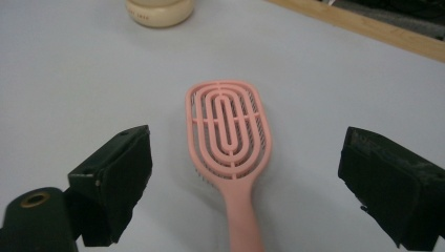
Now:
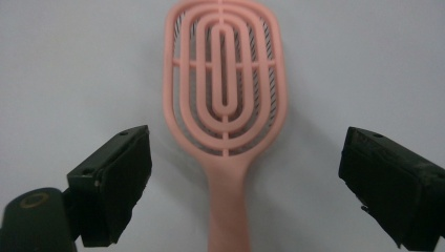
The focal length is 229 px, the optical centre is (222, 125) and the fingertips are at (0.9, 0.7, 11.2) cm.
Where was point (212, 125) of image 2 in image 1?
[223, 158]
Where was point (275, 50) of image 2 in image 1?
[258, 107]
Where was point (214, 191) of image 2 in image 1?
[230, 204]
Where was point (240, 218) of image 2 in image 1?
[252, 223]
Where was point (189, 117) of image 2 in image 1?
[207, 154]
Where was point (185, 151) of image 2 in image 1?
[205, 178]
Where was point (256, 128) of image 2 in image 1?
[253, 157]
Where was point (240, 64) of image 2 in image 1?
[236, 118]
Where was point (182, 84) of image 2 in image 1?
[199, 133]
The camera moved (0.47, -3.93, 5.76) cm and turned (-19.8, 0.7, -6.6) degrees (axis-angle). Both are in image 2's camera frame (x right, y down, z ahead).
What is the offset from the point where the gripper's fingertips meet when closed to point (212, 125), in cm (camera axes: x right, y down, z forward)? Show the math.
Same point in image 1: (223, 158)
Lens distortion: small
Without the rotation = (223, 158) rotated by (19.8, -0.7, 6.6) degrees = (221, 78)
Shift in y = 78 − 125 = -47 px
Pixels from centre = 78 − 125 = -47 px
Depth = (focal length × move down − pixels from centre × move ahead) ÷ shift = (229 × (-3.93) − (-47) × 5.76) ÷ (-47) = (-899.97 − (-270.72)) ÷ (-47) = -629.25 ÷ (-47) = 13.4 cm
Right of the camera = (x − centre x) × depth ÷ focal length = (212 − 222) × 13.4 ÷ 229 = -0.6 cm
Down from the camera = (y − centre y) × depth ÷ focal length = (125 − 125) × 13.4 ÷ 229 = 0.0 cm
From the fingertips = (right, down, depth) − fingertips = (-0.6, 0.0, 13.4) − (0.9, 0.7, 11.2) = (-1.5, -0.7, 2.2) cm
Between the fingers? no
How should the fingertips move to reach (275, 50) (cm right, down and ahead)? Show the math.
Same point in image 1: (258, 107)
Lens distortion: small
Without the rotation = (258, 107) rotated by (19.8, -0.7, 6.6) degrees = (265, 27)
Shift in y = 27 − 50 = -23 px
Pixels from centre = 27 − 125 = -98 px
Depth = (focal length × move down − pixels from centre × move ahead) ÷ shift = (229 × (-3.93) − (-98) × 5.76) ÷ (-23) = (-899.97 − (-564.48)) ÷ (-23) = -335.49 ÷ (-23) = 14.6 cm
Right of the camera = (x − centre x) × depth ÷ focal length = (275 − 222) × 14.6 ÷ 229 = 3.4 cm
Down from the camera = (y − centre y) × depth ÷ focal length = (50 − 125) × 14.6 ÷ 229 = -4.8 cm
From the fingertips = (right, down, depth) − fingertips = (3.4, -4.8, 14.6) − (0.9, 0.7, 11.2) = (2.5, -5.5, 3.4) cm
Between the fingers? no
